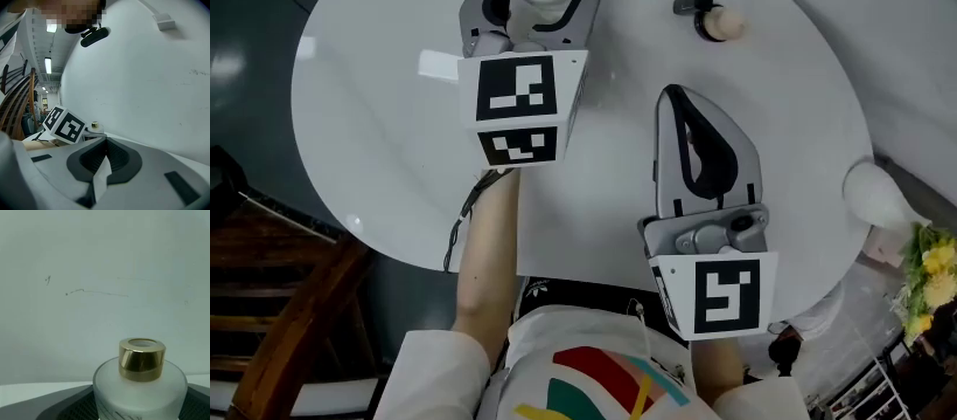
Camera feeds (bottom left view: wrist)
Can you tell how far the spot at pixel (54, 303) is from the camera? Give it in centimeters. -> The z-distance from the camera to the spot at pixel (54, 303) is 25.3cm.
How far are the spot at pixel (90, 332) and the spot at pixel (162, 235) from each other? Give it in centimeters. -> Straight-line distance, the spot at pixel (90, 332) to the spot at pixel (162, 235): 26.5cm.
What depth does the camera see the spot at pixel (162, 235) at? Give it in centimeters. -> The depth of the spot at pixel (162, 235) is 19.4cm.
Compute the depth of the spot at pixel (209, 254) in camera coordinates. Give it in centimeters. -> The spot at pixel (209, 254) appears at a camera distance of 16.8cm.
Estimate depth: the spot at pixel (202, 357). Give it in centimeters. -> Along the camera's viewing axis, the spot at pixel (202, 357) is 17.5cm out.
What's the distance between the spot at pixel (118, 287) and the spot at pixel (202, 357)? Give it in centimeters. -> The Euclidean distance from the spot at pixel (118, 287) to the spot at pixel (202, 357) measures 25.5cm.
